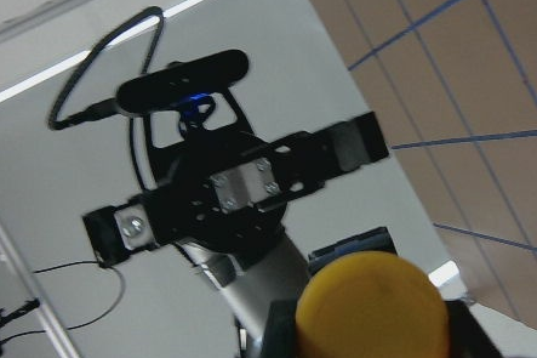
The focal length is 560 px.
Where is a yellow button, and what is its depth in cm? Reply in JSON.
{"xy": [371, 318], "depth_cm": 13.5}
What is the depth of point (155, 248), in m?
0.26
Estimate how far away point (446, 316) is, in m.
0.14
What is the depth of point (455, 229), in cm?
143.1
